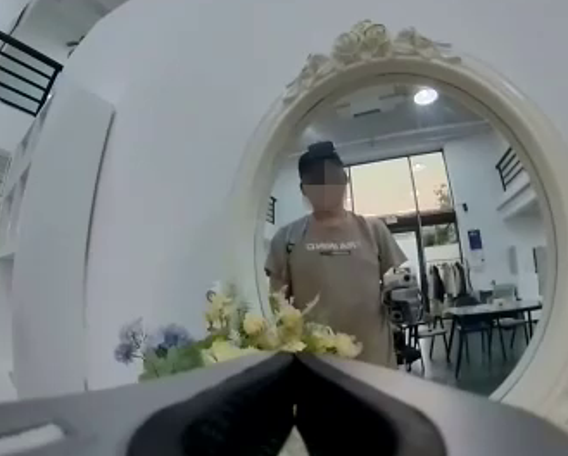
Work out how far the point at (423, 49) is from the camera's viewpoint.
about 34.4 cm
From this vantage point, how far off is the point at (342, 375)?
about 8.5 cm
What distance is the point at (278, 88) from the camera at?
about 50.4 cm
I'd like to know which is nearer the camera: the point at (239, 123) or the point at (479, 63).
the point at (479, 63)
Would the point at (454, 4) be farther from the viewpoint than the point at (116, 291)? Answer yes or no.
no
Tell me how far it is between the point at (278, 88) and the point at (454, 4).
about 40.2 cm
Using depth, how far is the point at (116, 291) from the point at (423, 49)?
about 91.5 cm
